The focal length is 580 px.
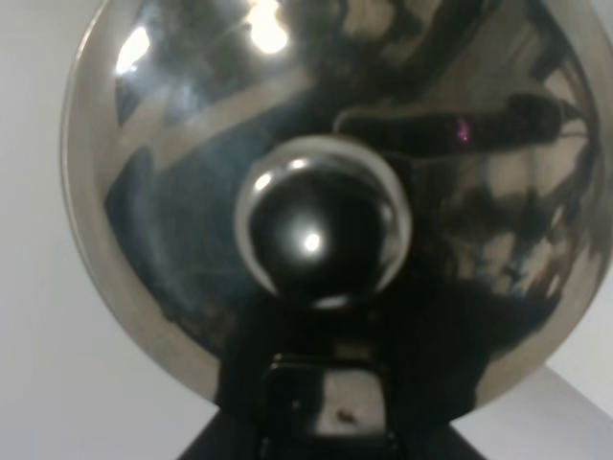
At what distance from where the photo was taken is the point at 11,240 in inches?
13.83

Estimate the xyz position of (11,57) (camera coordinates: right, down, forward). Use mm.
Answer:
(-185, -108, 360)

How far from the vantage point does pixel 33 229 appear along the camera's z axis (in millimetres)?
356

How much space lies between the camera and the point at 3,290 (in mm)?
346

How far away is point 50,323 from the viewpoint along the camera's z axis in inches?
13.85

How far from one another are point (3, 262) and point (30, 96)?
0.338 feet

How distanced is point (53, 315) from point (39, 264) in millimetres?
32

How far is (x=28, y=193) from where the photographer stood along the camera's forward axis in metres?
0.357

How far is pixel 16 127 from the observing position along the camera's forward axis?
35.9 centimetres

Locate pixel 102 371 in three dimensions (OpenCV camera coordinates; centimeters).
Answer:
(-12.8, 8.4, 35.8)

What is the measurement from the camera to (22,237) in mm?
353

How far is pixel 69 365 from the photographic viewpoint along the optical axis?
352mm

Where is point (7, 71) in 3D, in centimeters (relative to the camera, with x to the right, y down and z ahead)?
(-18.7, -9.9, 36.0)

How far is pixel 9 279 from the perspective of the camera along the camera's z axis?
34.8 centimetres
